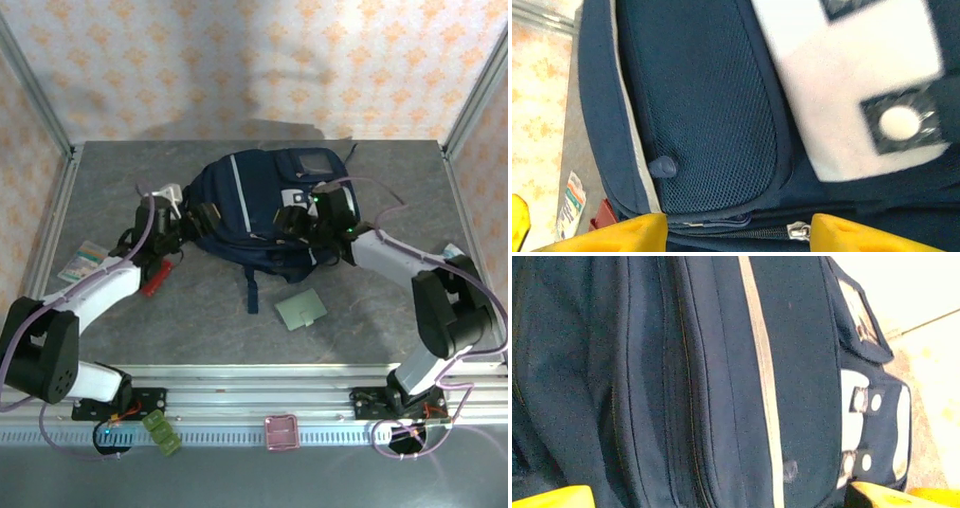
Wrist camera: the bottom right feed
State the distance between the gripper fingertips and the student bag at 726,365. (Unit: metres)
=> about 0.102 m
